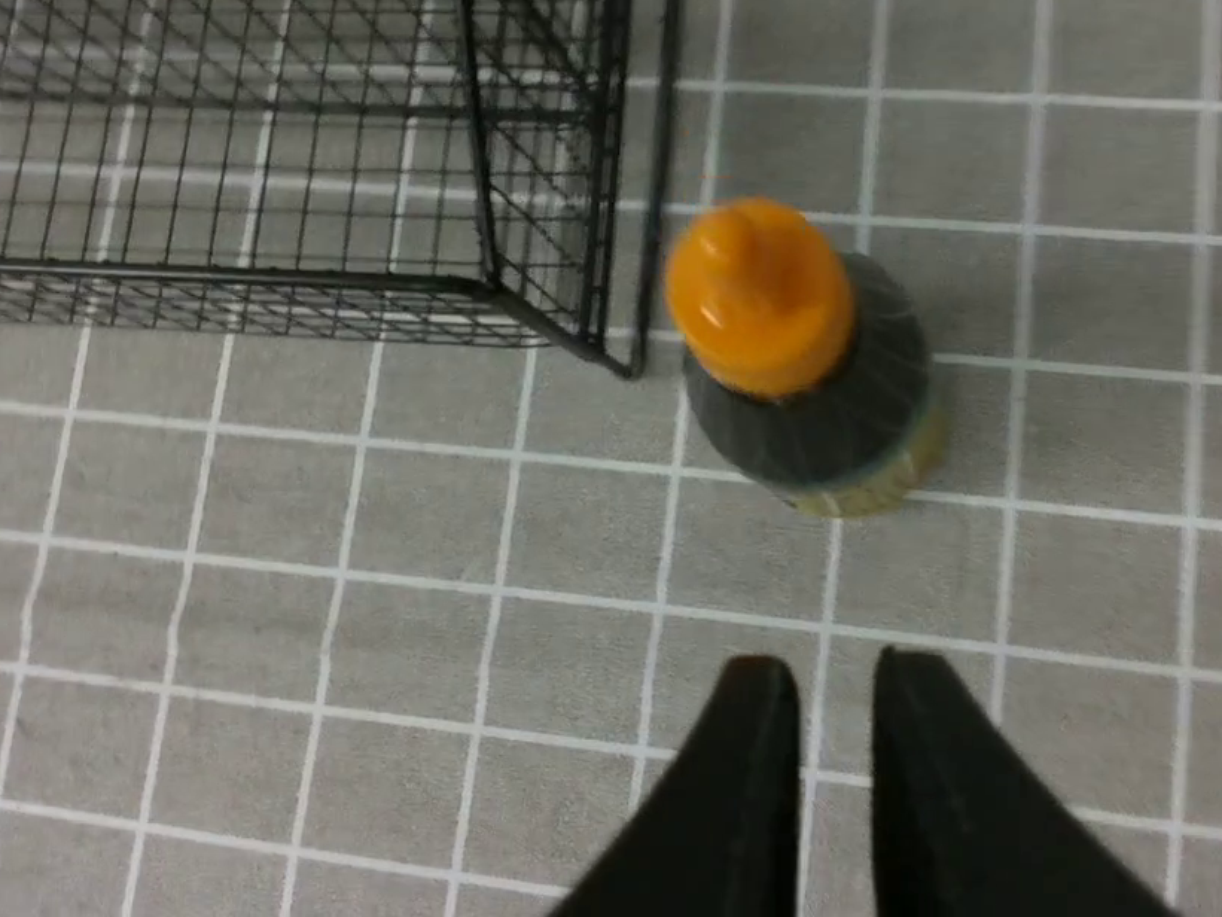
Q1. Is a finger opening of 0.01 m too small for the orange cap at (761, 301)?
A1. Yes.

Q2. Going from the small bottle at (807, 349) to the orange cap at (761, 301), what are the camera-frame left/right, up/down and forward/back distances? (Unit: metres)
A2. Left: 0.008 m, up: 0.008 m, back: 0.008 m.

